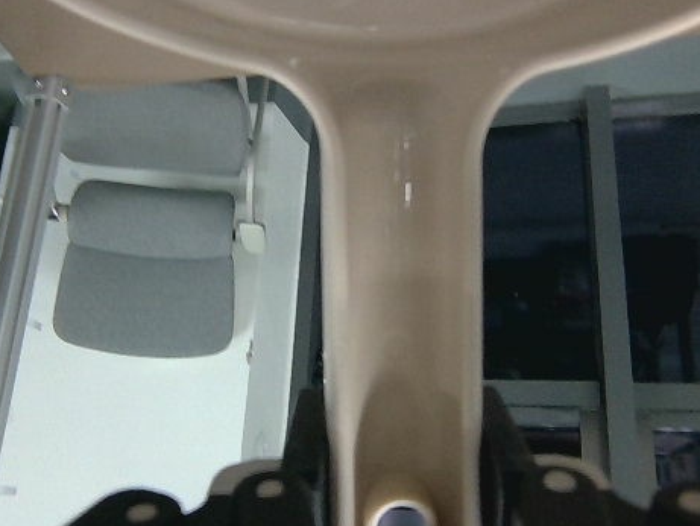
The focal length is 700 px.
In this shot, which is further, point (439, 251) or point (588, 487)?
point (439, 251)

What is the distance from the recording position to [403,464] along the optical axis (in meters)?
0.129

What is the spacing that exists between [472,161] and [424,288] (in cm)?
2.7

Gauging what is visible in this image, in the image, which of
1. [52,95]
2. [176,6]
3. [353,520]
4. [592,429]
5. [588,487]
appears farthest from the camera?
[592,429]

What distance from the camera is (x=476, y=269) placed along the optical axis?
0.443ft

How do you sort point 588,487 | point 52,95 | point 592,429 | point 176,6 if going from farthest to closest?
point 592,429
point 52,95
point 176,6
point 588,487

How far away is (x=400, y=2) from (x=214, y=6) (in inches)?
1.77

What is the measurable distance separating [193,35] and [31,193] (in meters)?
0.784

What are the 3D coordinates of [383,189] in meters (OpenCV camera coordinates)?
(0.006, -0.014, 0.135)

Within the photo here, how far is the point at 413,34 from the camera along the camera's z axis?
0.523 feet

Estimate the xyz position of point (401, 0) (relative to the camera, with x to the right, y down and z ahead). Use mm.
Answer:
(13, -64, 170)

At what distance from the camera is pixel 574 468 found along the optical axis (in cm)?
10.6

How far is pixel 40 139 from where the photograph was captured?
84.9cm

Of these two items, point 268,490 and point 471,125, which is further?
point 471,125

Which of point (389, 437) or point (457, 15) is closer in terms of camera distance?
point (389, 437)

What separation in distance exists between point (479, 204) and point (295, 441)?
0.186 ft

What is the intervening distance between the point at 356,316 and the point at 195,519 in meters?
0.047

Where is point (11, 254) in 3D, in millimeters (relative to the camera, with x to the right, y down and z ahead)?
(-410, -10, 846)

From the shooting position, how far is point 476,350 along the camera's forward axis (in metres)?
0.133

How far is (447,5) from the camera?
0.170 meters

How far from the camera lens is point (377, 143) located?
0.136 metres

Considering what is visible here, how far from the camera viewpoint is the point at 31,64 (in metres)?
0.744

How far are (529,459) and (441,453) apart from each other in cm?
2.0
